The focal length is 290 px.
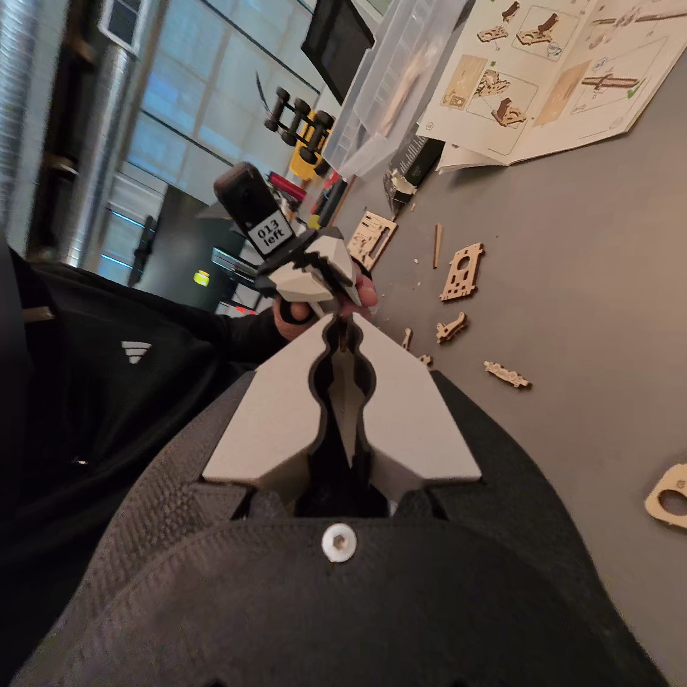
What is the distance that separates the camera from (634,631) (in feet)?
0.33

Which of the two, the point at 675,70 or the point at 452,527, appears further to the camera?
the point at 675,70

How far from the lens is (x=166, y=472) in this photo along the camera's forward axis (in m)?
0.06

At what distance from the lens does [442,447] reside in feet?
0.23

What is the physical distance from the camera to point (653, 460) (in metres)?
0.11

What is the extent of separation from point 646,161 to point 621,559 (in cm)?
19.1

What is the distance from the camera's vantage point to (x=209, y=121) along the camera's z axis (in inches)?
160.72

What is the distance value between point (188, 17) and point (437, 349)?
5662mm

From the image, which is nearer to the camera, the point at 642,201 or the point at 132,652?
the point at 132,652

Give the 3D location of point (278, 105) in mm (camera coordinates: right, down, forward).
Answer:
(-259, -946, 1143)

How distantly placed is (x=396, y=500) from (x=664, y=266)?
0.16 m

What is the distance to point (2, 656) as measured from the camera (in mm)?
150

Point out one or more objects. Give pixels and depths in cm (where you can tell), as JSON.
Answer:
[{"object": "clear plastic box", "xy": [383, 85]}, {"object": "instruction sheet", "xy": [557, 74], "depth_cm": 22.8}]

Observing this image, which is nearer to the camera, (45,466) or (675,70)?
(675,70)

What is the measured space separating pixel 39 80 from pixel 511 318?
3.90 meters

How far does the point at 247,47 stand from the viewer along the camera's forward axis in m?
3.84

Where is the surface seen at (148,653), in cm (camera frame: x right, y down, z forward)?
(-2.6, 4.1, 3.8)

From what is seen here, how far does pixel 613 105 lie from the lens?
0.18 m
